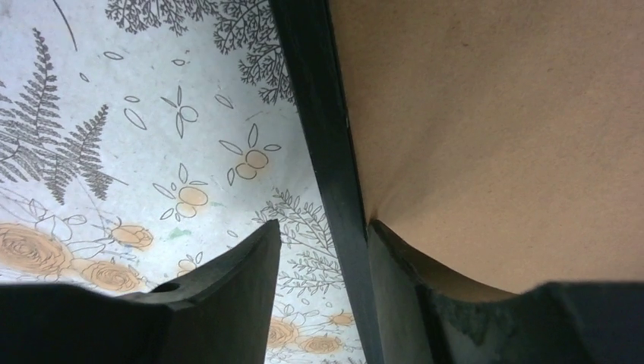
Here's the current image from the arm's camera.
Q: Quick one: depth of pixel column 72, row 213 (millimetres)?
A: 151
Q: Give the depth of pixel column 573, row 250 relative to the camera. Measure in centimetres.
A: 17.7
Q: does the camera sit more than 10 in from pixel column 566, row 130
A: Nope
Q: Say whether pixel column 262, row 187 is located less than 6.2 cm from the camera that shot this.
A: Nope
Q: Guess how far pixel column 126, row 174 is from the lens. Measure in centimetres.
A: 13.9
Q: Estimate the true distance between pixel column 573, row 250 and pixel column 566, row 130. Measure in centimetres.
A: 8.3
